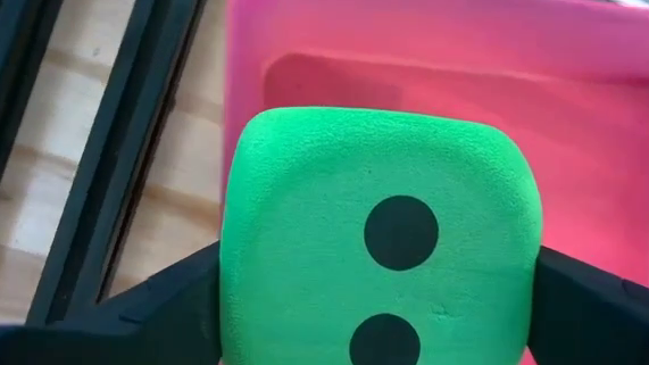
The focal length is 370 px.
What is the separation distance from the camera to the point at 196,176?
17.5cm

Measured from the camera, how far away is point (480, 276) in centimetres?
8.3

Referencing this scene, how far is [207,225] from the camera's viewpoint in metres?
0.176

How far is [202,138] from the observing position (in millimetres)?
174

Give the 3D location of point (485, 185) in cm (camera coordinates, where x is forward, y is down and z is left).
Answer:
(8.1, 0.1, -3.6)

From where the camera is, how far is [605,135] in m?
0.203

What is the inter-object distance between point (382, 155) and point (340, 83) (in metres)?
0.111

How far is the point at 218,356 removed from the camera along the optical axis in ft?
0.286

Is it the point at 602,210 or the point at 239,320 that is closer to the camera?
the point at 239,320

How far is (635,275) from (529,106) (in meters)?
0.124

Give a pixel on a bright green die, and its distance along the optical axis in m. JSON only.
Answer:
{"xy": [382, 247], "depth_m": 0.082}

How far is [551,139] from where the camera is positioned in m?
0.199

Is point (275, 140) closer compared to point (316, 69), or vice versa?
point (275, 140)

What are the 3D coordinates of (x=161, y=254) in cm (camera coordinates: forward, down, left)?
(17.4, 3.3, 7.6)

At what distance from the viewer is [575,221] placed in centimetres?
20.4

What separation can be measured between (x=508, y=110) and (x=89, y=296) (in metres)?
0.219

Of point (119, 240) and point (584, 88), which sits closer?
point (119, 240)

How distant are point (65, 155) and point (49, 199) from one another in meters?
0.021
